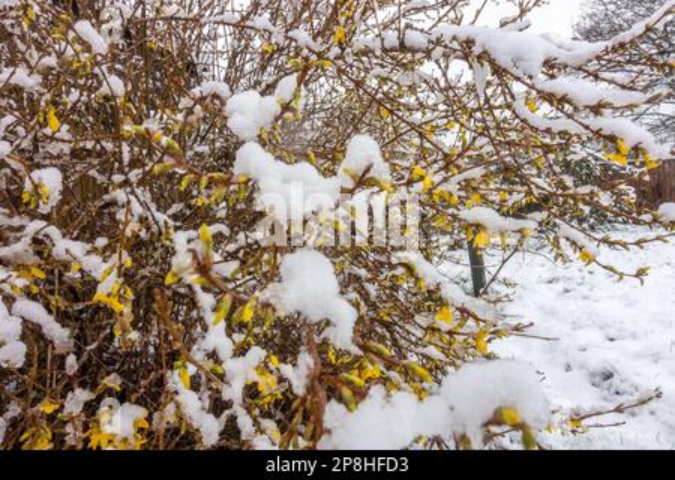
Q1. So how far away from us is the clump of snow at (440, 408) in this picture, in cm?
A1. Around 46.8 centimeters

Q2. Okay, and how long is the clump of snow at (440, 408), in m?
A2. Around 0.160 meters

